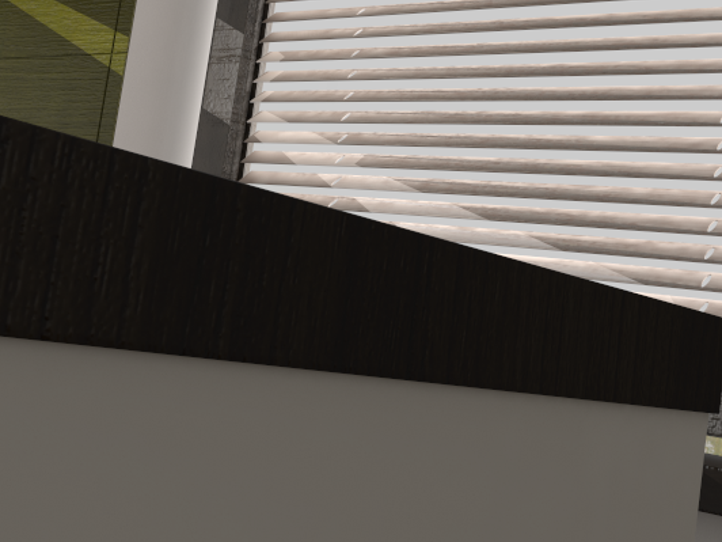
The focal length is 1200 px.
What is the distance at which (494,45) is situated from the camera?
1784 millimetres

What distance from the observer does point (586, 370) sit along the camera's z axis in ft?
1.81

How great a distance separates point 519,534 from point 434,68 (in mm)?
1390

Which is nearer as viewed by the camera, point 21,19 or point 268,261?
point 268,261

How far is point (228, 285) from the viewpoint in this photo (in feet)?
1.17

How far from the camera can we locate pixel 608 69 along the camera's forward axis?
166 centimetres

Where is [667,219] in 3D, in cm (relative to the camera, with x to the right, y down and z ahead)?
(40, -7, 160)

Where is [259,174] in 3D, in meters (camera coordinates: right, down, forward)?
(-0.17, -0.16, 2.03)

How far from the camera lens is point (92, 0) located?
203 cm

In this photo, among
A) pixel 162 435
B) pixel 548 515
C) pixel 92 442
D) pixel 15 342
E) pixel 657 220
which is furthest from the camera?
pixel 657 220

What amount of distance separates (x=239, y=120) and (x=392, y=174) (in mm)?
8673

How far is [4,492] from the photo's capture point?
30 cm

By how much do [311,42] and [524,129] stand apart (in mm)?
2101

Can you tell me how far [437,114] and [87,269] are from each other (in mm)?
1545

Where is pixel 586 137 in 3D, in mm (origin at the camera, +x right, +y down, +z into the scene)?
(312, -185, 1681)

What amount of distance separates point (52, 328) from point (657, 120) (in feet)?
4.59

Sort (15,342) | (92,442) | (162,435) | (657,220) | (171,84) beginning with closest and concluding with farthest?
1. (15,342)
2. (92,442)
3. (162,435)
4. (657,220)
5. (171,84)

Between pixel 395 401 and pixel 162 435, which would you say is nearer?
pixel 162 435

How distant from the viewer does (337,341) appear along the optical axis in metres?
0.40

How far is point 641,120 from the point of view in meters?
1.62

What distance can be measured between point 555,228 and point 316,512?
10.8 m

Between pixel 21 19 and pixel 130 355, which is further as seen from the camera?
pixel 21 19

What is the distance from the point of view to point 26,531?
31 cm
